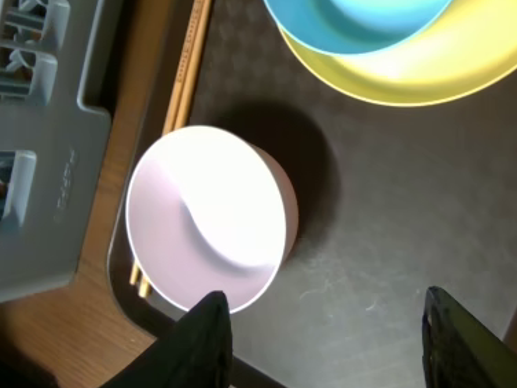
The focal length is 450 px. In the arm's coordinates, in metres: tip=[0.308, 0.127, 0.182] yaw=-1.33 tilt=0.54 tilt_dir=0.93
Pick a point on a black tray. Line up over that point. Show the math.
Black tray: pixel (433, 185)
Spot straight below the gripper: (431, 216)
Error right in the picture ≈ 0.002 m
Error up in the picture ≈ 0.019 m
Picture right, in the arm's axes = (cos(yaw), sin(yaw)) = (cos(-1.33), sin(-1.33)) = (0.238, -0.971)
Picture up, in the arm's axes = (-sin(yaw), cos(yaw)) = (0.971, 0.238)
Move = error right * picture right + error up * picture up = 0.002 * (0.238, -0.971) + 0.019 * (0.971, 0.238) = (0.019, 0.003) m
Goal = tip + move = (0.308, 0.127) + (0.019, 0.003) = (0.327, 0.130) m
Distance to move = sqrt(0.019^2 + 0.003^2) = 0.019 m
Lined up to begin with (within 0.02 m)? 0.019 < 0.02, so yes
